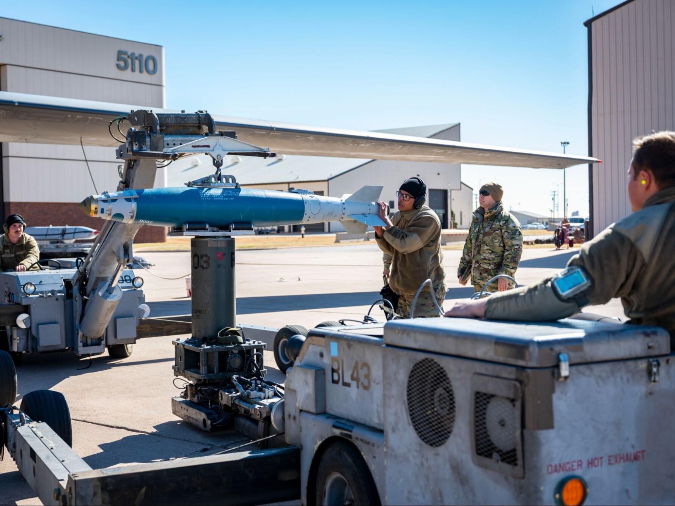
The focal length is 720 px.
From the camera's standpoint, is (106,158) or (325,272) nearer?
(325,272)

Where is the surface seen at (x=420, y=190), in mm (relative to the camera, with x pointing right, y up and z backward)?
(739, 558, -6417)

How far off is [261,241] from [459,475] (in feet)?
152

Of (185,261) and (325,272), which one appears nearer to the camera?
(325,272)

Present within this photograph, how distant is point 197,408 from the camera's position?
18.9 ft

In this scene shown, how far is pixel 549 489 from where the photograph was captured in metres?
2.36

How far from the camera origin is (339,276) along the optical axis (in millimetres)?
21100

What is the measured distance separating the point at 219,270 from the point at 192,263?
23 centimetres

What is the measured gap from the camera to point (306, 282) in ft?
62.9

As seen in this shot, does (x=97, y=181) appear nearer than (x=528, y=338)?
No

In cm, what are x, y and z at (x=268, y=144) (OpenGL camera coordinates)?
(-174, 272, -1786)

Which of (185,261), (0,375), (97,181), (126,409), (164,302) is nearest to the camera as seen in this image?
(0,375)

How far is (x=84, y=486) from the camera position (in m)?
3.21

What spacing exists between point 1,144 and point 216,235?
1544 inches

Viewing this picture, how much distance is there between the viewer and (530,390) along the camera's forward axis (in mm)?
2351

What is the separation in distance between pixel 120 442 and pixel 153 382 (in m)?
2.23

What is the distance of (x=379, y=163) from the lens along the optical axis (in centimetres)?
6254

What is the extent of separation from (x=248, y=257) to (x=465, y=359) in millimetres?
28366

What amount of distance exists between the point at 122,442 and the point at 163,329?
3579 millimetres

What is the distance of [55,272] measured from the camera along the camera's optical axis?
345 inches

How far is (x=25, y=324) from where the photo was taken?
8070 millimetres

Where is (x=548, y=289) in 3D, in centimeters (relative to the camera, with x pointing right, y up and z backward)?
(84, -15, -288)

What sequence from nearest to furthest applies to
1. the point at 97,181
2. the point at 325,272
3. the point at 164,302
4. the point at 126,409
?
the point at 126,409 < the point at 164,302 < the point at 325,272 < the point at 97,181
